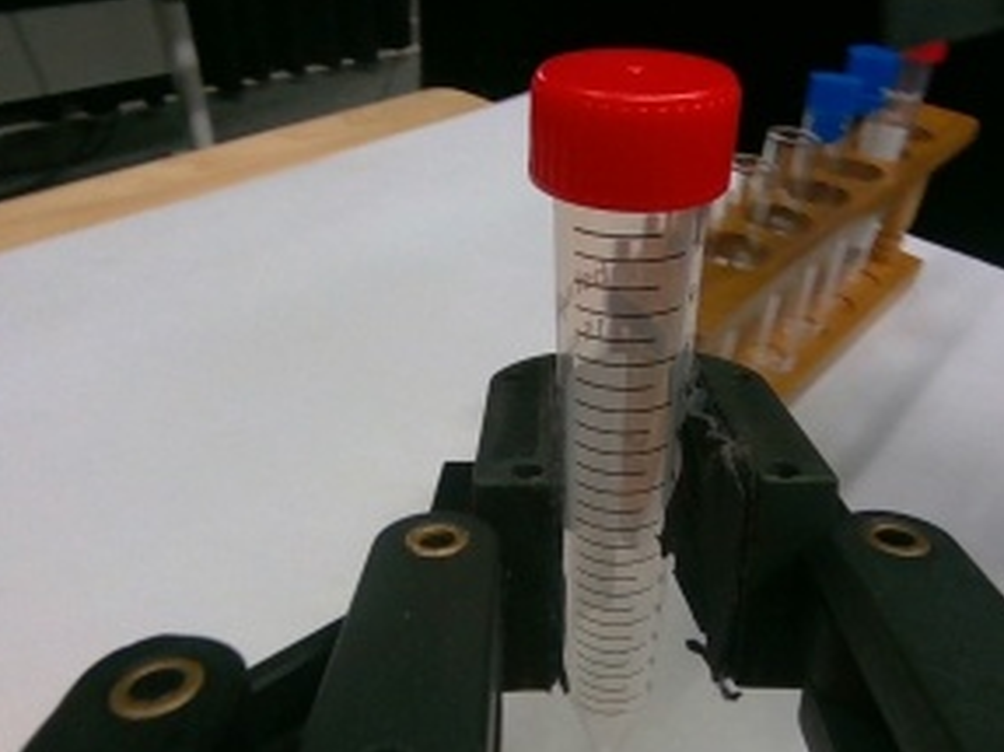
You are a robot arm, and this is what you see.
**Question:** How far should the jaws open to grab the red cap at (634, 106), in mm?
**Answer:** approximately 18 millimeters

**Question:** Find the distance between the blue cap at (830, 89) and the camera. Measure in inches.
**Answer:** approximately 9.8 inches

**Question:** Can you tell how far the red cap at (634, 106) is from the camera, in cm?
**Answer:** approximately 6.1 centimeters

